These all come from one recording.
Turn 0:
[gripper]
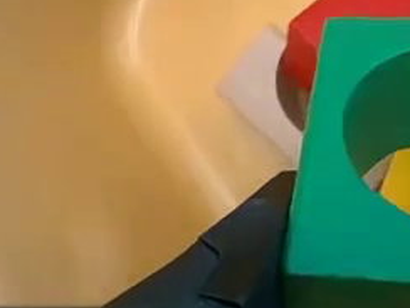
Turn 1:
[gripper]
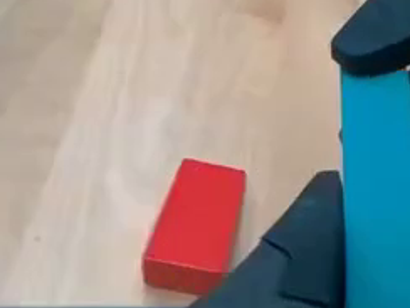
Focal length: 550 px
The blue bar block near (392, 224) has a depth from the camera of eight centimetres.
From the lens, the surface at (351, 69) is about eleven centimetres away.
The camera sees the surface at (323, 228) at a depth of eight centimetres.
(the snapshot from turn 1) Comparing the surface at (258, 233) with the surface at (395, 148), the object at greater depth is the surface at (258, 233).
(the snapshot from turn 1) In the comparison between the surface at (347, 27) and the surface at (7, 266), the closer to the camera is the surface at (347, 27).
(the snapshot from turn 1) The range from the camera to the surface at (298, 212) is eight centimetres.
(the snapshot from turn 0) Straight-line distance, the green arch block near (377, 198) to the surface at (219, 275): three centimetres.
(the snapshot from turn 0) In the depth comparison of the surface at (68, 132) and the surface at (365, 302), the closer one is the surface at (365, 302).
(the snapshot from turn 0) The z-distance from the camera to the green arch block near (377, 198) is eight centimetres.
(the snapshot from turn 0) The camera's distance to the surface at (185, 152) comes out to twenty-one centimetres.
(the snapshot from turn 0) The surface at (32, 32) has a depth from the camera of nineteen centimetres.
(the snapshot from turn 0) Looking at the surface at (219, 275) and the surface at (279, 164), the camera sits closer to the surface at (219, 275).
